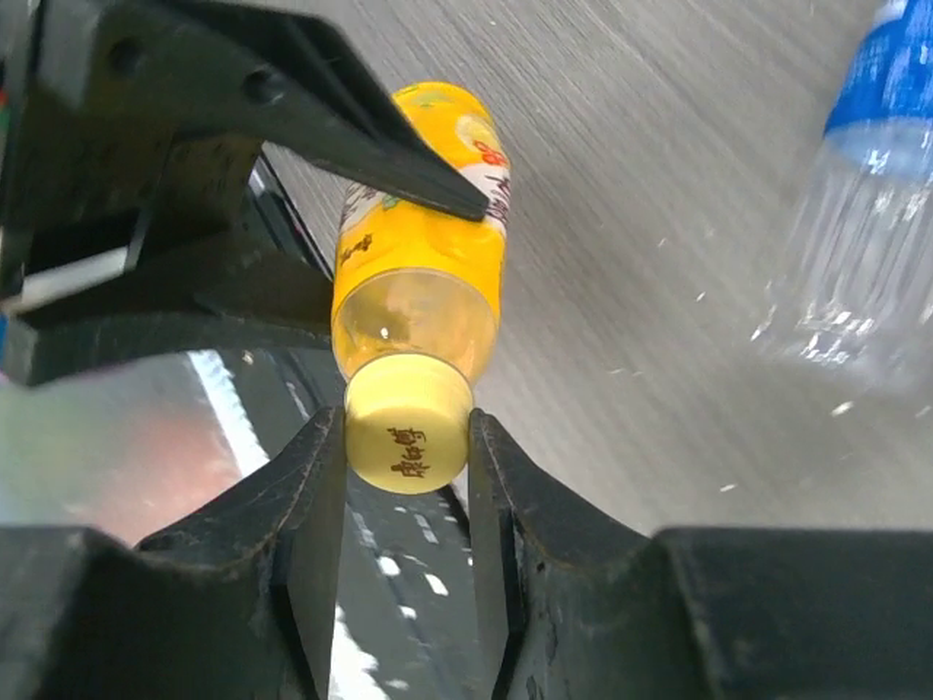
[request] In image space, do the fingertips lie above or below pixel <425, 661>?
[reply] In the photo, the fingertips are above pixel <425, 661>.
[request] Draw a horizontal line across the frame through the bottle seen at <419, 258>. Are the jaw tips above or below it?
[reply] In the frame, the jaw tips are below the bottle seen at <419, 258>.
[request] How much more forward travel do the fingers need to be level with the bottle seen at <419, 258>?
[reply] 4.7 cm more.
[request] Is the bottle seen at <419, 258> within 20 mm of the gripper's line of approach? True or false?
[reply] True.
